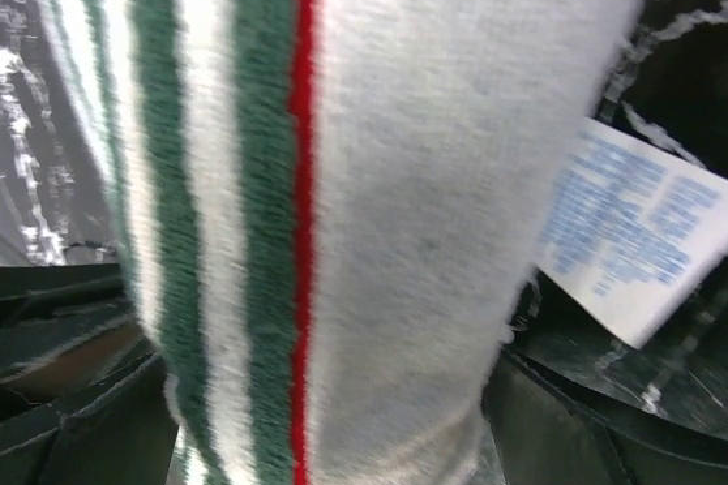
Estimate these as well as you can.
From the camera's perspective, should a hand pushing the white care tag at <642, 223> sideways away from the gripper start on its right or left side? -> Left
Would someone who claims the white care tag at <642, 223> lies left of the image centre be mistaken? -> Yes
